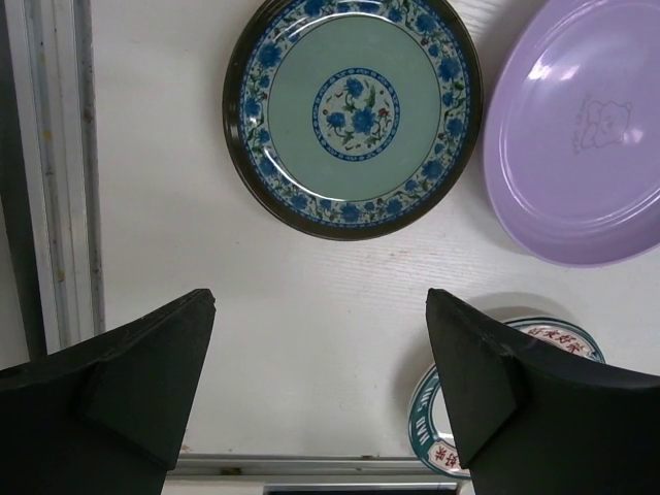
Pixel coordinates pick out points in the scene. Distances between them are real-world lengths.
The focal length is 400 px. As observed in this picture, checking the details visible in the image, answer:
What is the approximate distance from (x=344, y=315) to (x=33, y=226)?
9.16 inches

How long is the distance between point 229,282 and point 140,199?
0.079 m

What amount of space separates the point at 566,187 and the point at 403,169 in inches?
4.88

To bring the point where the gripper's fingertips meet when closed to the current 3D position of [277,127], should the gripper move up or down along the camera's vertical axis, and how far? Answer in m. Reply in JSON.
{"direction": "up", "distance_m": 0.090}

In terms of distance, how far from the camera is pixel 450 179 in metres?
0.254

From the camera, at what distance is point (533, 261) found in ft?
1.031

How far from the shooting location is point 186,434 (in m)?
0.340

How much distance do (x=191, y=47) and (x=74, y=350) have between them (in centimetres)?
19.1

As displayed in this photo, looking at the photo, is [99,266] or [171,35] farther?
[99,266]

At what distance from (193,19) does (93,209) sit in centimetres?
13.3

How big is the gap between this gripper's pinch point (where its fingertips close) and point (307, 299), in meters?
0.153

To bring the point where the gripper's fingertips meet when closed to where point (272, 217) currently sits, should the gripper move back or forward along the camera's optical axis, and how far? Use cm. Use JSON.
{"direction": "forward", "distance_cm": 12.1}

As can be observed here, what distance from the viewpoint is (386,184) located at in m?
0.261

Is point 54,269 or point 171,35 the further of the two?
point 54,269

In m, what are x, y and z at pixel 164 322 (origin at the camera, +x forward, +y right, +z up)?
(0.109, -0.046, -0.019)

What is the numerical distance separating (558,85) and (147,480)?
29.3 cm

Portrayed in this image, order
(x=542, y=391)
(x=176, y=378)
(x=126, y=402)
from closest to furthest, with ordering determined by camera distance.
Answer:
(x=542, y=391)
(x=126, y=402)
(x=176, y=378)

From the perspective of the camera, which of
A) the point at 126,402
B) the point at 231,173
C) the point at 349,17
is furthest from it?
the point at 231,173

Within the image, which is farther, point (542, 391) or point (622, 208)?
point (622, 208)

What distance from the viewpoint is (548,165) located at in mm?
276

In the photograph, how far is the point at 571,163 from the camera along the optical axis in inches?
10.95

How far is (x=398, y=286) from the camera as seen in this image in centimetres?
30.7

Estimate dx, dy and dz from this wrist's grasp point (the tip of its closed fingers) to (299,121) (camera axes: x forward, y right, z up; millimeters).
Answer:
(87, -14, 94)

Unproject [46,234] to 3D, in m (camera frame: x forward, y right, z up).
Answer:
(0.279, -0.200, 0.013)

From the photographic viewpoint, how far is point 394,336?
0.326 metres

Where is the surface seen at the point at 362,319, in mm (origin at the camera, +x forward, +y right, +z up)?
(315, 23, -51)

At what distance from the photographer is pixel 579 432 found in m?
0.057
